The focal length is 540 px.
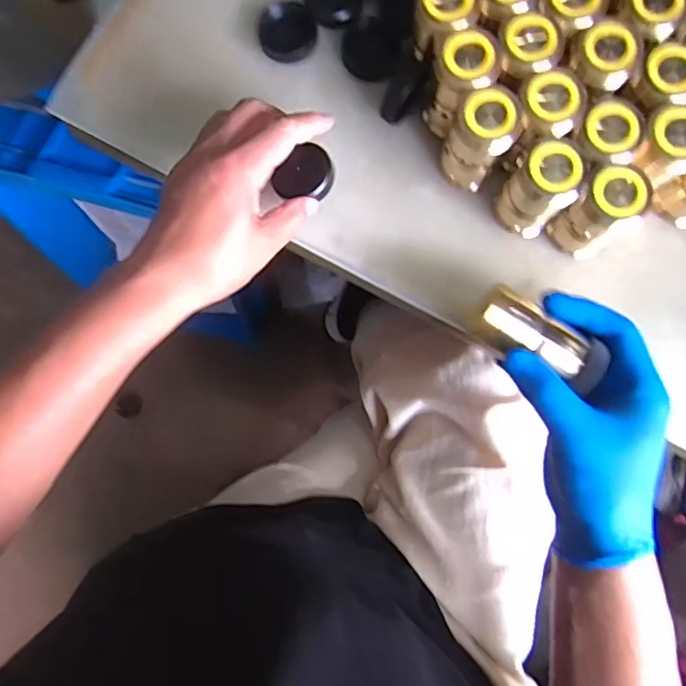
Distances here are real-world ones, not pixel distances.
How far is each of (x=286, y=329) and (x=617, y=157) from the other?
0.824 metres

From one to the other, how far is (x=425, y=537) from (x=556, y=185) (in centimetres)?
28.1

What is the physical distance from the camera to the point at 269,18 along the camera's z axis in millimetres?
405

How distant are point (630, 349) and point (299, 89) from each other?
298mm

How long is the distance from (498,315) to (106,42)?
0.364m

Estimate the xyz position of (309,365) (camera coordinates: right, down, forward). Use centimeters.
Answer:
(-6.7, 4.7, 110.8)

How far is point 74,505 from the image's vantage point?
109.7cm

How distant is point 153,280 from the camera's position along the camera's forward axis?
0.316 meters

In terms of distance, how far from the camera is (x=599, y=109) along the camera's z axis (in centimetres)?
33.0

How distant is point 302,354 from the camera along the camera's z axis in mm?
1110

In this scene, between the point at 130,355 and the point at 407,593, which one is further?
the point at 407,593

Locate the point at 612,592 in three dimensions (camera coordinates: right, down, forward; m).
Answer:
(0.154, 0.143, 0.310)

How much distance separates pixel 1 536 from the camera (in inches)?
12.73

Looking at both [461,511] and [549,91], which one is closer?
[549,91]

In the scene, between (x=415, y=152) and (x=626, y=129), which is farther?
(x=415, y=152)

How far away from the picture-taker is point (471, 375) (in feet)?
1.435

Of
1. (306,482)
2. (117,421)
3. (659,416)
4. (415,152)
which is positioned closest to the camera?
(659,416)

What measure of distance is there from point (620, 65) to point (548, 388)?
20.8cm

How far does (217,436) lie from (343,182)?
847mm

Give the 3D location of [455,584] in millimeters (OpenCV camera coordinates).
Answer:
(88, 189, 426)

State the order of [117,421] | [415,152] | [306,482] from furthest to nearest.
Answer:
[117,421] > [306,482] > [415,152]

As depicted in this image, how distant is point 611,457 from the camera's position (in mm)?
294

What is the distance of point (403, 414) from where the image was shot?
1.496 ft
